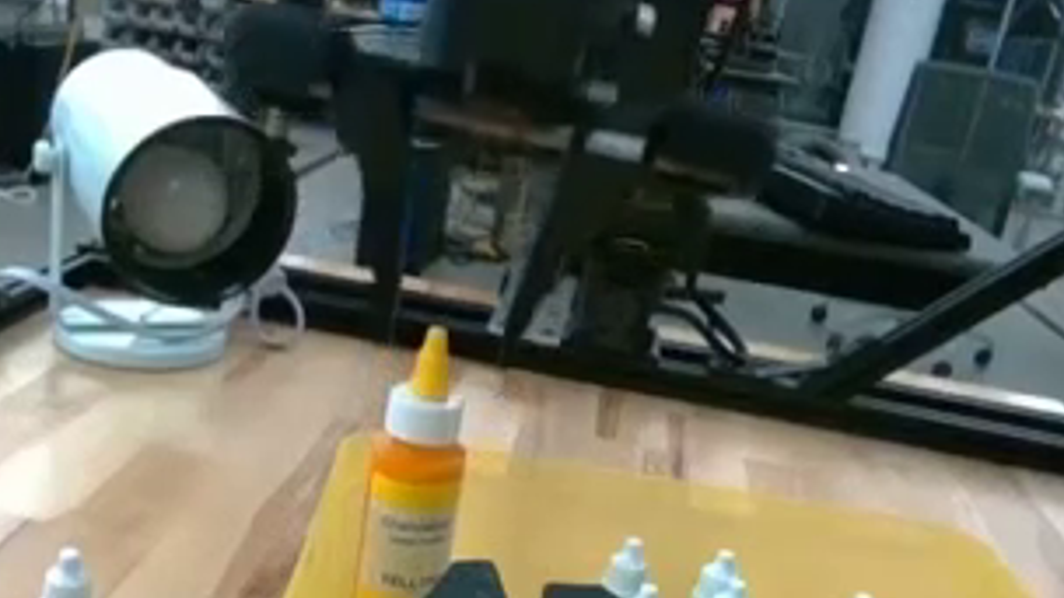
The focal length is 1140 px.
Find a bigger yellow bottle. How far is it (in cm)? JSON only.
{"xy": [414, 477], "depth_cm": 41.3}
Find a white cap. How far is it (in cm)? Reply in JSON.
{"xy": [64, 596], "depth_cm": 39.3}
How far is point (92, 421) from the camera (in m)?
0.590
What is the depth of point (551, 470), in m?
0.601
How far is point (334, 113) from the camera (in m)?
0.388
